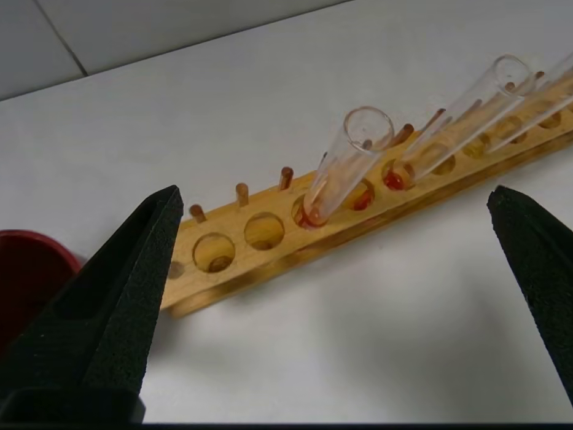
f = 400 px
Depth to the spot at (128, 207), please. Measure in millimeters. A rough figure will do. 311 millimeters
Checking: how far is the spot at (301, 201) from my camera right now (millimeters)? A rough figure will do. 229 millimeters
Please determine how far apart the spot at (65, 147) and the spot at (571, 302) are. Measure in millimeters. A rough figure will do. 346 millimeters
